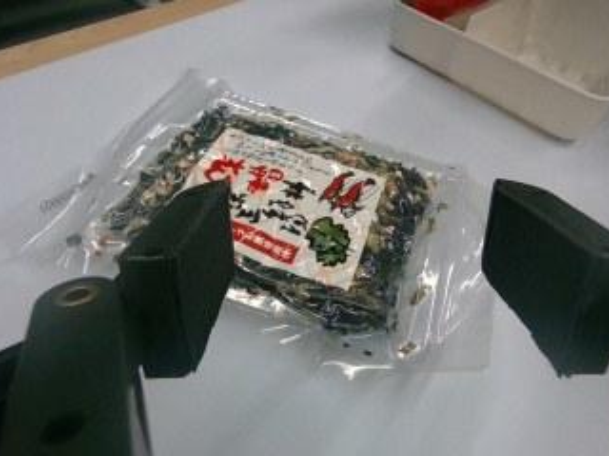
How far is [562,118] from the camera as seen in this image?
0.336m

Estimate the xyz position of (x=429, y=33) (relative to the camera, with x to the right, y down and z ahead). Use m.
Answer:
(0.117, -0.182, 0.377)

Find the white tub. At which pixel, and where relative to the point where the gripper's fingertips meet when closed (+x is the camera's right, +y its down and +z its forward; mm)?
(549, 86), offset (190, -113, 220)

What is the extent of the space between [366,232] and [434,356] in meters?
0.081

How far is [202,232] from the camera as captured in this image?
0.289 ft

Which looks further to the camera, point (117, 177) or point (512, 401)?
point (117, 177)

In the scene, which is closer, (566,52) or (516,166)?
(516,166)

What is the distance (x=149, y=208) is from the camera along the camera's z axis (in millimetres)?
253

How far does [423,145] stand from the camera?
33.3 cm

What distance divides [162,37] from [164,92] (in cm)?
8.9

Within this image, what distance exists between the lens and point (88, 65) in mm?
356

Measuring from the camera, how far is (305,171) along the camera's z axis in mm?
281

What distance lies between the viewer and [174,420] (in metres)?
0.192

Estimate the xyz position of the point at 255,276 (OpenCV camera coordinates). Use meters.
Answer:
(-0.026, 0.026, 0.225)

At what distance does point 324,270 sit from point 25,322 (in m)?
0.154

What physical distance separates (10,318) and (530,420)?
270mm

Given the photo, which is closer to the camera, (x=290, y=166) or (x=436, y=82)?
(x=290, y=166)

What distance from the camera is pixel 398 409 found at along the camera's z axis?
20.3 centimetres
